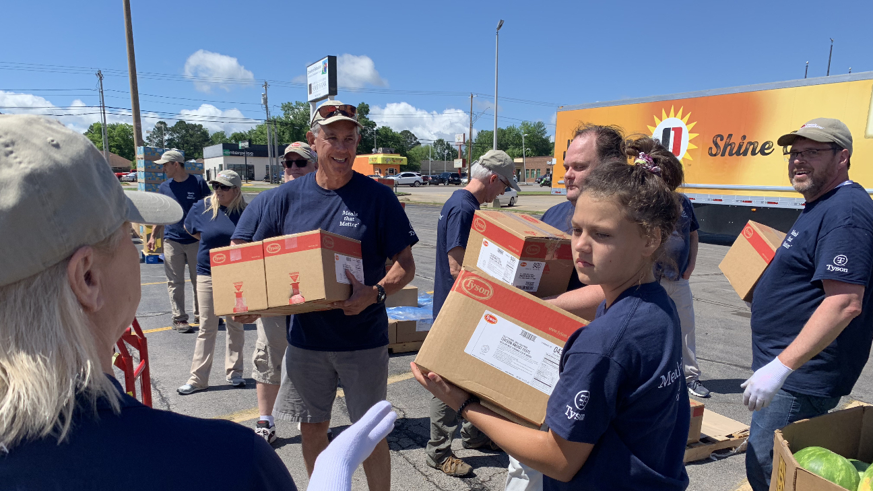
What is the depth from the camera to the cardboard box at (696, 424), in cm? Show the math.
Edge pixels: (697, 401), (694, 442)
True size parallel to the image plane ≈ 28.1 cm
Apparent size = sqrt((697 - 694)^2 + (442 - 401)^2) = 41 px
Focal length ≈ 500 px
Distance = focal length * true size / apparent size = 500 * 28.1 / 41 = 342.7 cm
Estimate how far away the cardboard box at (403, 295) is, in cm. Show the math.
Edge pixels: (386, 296), (418, 295)
True size parallel to the image plane ≈ 36.4 cm
Apparent size = sqrt((418 - 386)^2 + (296 - 295)^2) = 32 px
Distance = focal length * true size / apparent size = 500 * 36.4 / 32 = 568.8 cm
